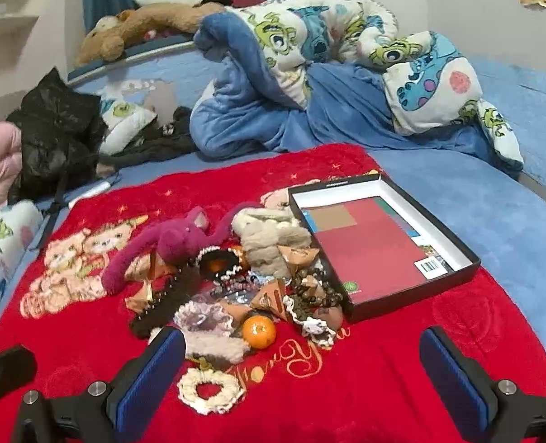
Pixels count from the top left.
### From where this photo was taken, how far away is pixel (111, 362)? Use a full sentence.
Along the camera's viewing axis, pixel (111, 362) is 28.4 centimeters out.

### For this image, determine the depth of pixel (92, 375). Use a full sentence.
The camera sees pixel (92, 375) at a depth of 26.7 centimeters.

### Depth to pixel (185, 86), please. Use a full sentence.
From where the picture was taken, pixel (185, 86) is about 121.1 centimeters away.

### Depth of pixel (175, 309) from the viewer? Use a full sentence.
From the look of it, pixel (175, 309) is 34.4 centimeters from the camera.

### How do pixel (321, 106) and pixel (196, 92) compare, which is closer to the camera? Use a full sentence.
Of pixel (321, 106) and pixel (196, 92), the one in front from the camera's view is pixel (321, 106).

